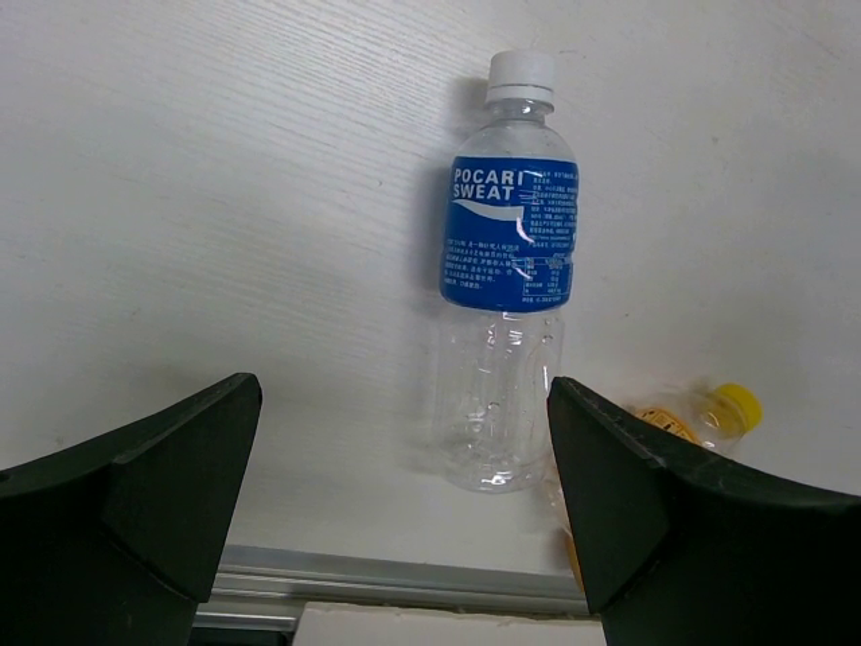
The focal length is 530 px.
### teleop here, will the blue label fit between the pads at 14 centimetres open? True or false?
true

